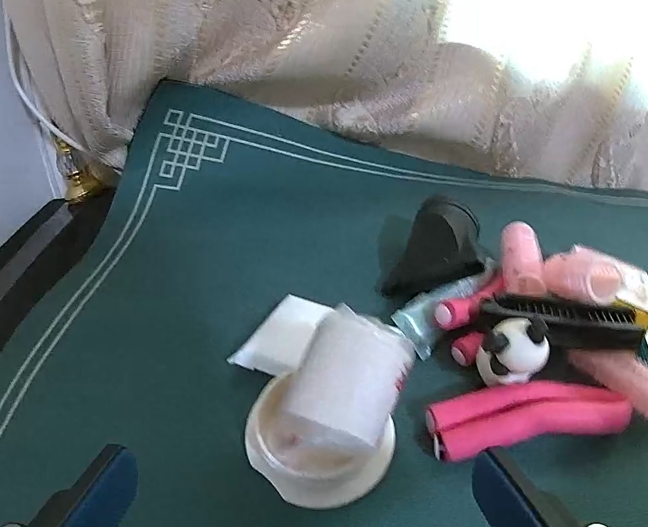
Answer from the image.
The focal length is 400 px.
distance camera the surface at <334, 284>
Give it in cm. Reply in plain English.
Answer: Looking through the camera, the surface at <334, 284> is about 28 cm away.
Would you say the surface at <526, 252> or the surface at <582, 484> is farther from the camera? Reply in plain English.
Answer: As for the surface at <526, 252> and the surface at <582, 484>, the farther away is the surface at <526, 252>.
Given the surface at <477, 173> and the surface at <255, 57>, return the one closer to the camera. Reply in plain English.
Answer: Between the surface at <477, 173> and the surface at <255, 57>, the one more in the foreground is the surface at <255, 57>.
